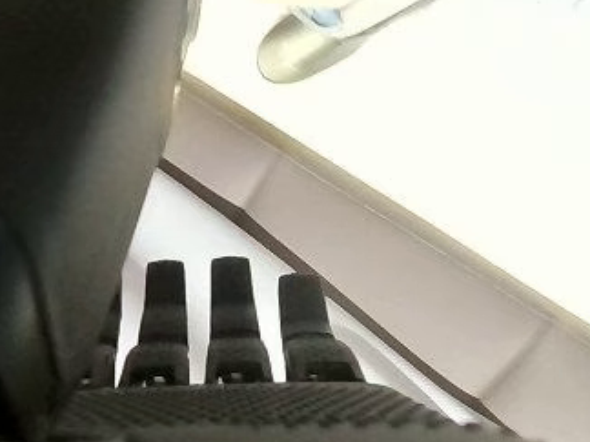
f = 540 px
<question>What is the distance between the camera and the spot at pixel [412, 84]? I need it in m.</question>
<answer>0.610</answer>
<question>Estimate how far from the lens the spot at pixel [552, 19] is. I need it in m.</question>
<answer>0.584</answer>
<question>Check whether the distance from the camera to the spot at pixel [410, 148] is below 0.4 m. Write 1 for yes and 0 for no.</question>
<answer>0</answer>
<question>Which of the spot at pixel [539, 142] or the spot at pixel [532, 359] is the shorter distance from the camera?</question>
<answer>spot at pixel [532, 359]</answer>
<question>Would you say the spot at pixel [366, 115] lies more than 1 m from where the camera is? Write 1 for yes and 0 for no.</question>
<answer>0</answer>
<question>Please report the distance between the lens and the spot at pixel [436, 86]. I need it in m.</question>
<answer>0.608</answer>
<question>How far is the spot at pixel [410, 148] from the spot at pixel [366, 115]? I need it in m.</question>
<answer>0.056</answer>
